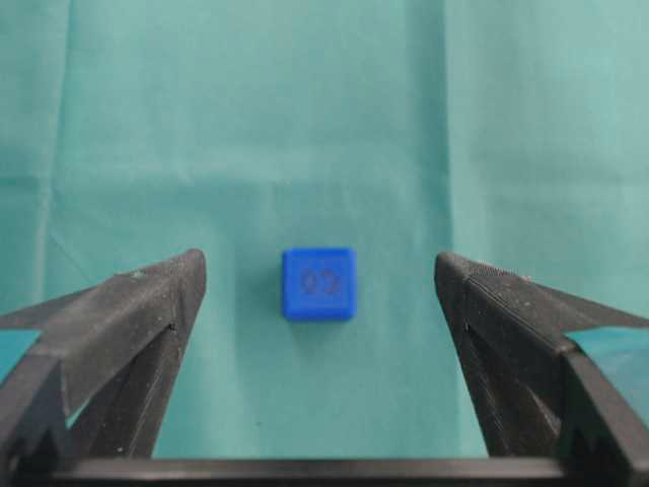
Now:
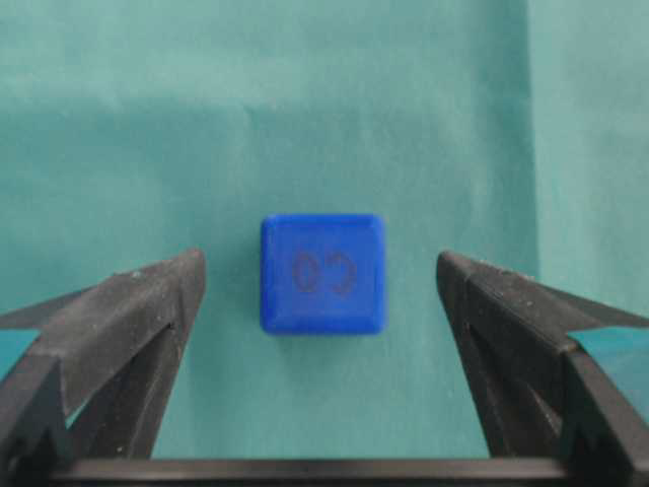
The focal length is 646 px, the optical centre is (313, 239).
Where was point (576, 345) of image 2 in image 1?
on the gripper
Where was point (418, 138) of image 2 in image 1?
[379, 201]
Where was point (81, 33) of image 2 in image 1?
[165, 136]
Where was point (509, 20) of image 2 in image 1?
[436, 126]
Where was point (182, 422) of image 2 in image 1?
[232, 379]
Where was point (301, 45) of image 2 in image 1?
[305, 142]
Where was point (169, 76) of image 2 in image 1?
[221, 163]
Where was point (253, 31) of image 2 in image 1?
[274, 134]
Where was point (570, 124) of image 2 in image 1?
[474, 191]
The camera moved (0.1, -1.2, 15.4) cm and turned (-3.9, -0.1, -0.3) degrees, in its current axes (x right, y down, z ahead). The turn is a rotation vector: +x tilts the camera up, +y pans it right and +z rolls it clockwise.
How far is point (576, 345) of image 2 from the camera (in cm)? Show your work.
Match in image 1: it moves with the camera, so can't triangulate
Depth ≈ 9.7 cm
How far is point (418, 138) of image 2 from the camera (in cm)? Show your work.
Match in image 1: (379, 201)
Lens distortion: small
Corrected for the turn = (379, 201) rotated by (3.9, 0.1, 0.3) degrees = (381, 157)
Disparity in x = 381 - 418 = -37 px
Pixels from centre = 381 - 313 = 68 px
Depth = (focal length · move right - pixels from centre · move ahead) / disparity = (646 · 0.1 - 68 · 15.4) / (-37) = (64.6 - 1047.2) / (-37) = -982.6 / (-37) = 26.6 cm
